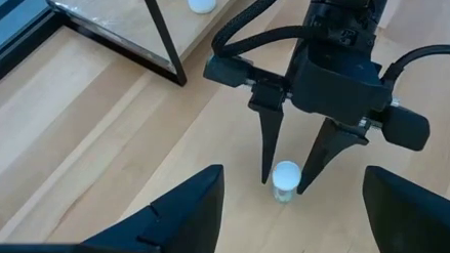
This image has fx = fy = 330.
1. What is the fingertip distance to the white cap near column 286, row 175?
About 7.4 inches.
